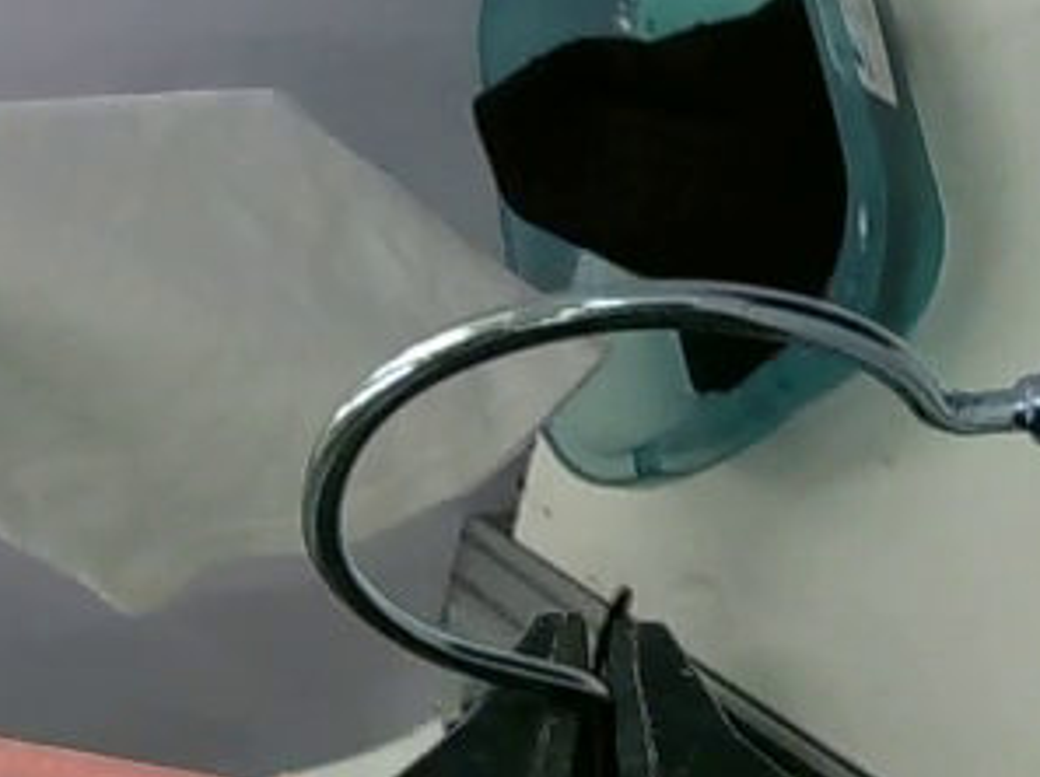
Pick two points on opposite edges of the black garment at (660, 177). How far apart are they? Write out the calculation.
True span ~ 13.9 cm
Endpoints: (521, 213), (833, 134)
Apparent span = sqrt((833 - 521)**2 + (213 - 134)**2) = 322 px
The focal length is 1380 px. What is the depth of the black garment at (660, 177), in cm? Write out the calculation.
Depth = focal length * true span / apparent span = 1380 * 13.9 / 322 = 59.6 cm
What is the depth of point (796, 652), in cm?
67.2
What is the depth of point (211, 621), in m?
0.854
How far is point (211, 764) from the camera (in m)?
0.879
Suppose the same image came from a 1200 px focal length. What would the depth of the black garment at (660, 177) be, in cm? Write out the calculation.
Depth = focal length * true span / apparent span = 1200 * 13.9 / 322 = 51.8 cm
